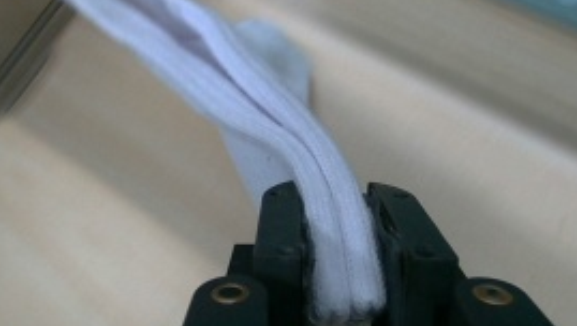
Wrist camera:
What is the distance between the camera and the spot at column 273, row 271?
7.5 cm
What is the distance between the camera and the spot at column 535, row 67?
18.4 cm
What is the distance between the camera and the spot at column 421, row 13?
20.2 cm
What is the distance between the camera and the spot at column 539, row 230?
16.4 cm
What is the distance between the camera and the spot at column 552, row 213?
16.5 cm
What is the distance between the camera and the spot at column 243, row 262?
8.4 cm
